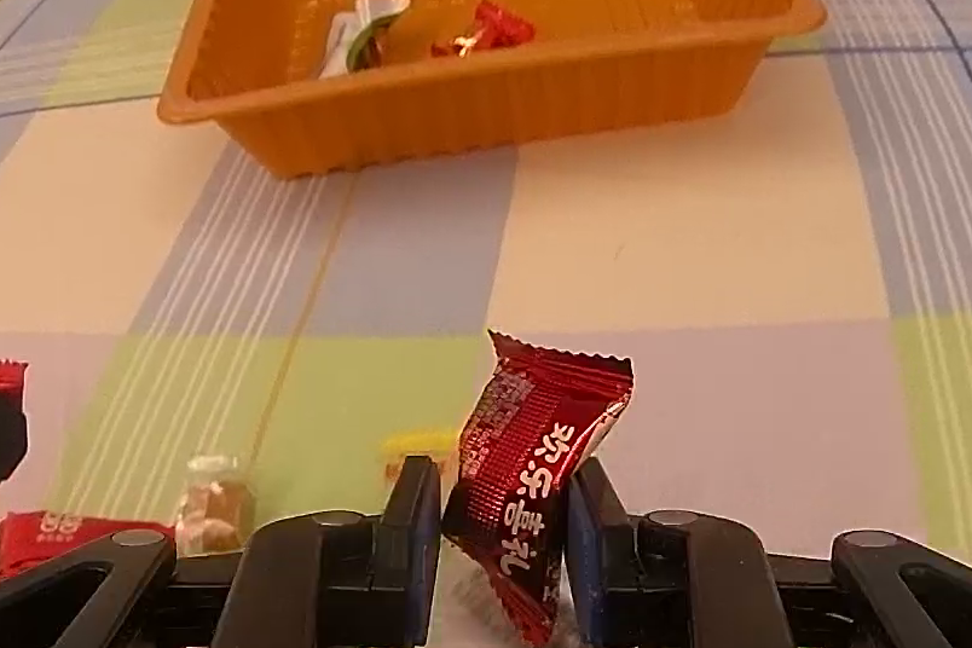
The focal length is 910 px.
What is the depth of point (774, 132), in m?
0.39
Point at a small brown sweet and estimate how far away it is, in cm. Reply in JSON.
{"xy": [219, 491], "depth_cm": 27.6}
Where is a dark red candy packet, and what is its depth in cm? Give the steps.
Pixel: (536, 485)
Endpoints: (493, 587), (565, 352)
Size in the image = √((565 - 493)² + (587 - 352)²) = 246 px
Actual size ≈ 3.9 cm
Distance from the camera = focal length × actual size / size in the image = 910 × 3.9 / 246 = 14.4 cm
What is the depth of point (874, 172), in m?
0.36
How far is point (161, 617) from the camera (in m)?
0.08
